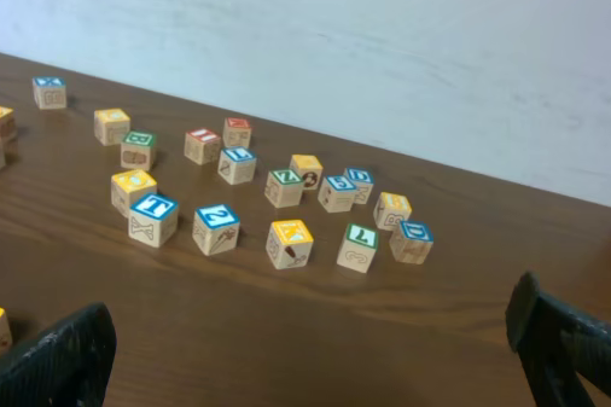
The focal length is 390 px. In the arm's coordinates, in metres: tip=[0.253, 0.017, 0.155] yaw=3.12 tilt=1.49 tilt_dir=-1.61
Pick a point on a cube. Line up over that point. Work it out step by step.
Cube: pixel (290, 239)
Spot straight below the gripper: below the picture
Gap right in the picture ~ 0.017 m
Gap up in the picture ~ 0.203 m
Picture right, in the arm's axes = (cos(yaw), sin(yaw)) = (cos(3.12), sin(3.12)) = (-1.000, 0.022)
Picture up, in the arm's axes = (-sin(yaw), cos(yaw)) = (-0.022, -1.000)
Move = gap right * picture right + gap up * picture up = 0.017 * (-1.000, 0.022) + 0.203 * (-0.022, -1.000) = (-0.021, -0.203) m
Goal = tip + move = (0.253, 0.017) + (-0.021, -0.203) = (0.232, -0.186) m
Distance to move = sqrt((-0.021)**2 + (-0.203)**2) = 0.204 m
Lined up already (within 0.02 m)? 0.204 >= 0.02, so no
